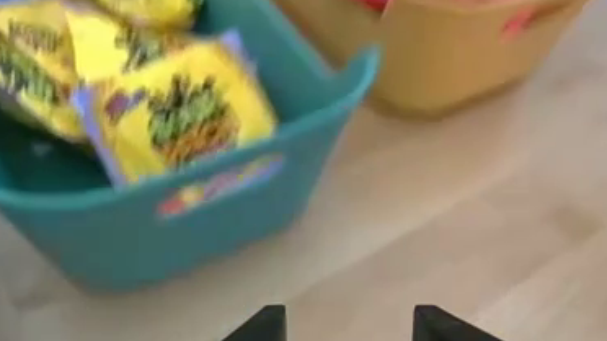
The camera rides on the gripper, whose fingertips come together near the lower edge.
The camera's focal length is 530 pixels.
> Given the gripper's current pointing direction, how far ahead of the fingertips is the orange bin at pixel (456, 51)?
The orange bin at pixel (456, 51) is 0.153m ahead.
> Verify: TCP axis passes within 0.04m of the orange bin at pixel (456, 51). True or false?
False.
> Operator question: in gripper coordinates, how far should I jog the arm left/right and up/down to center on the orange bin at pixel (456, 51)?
Go 0.059m to the right and 0.054m up.
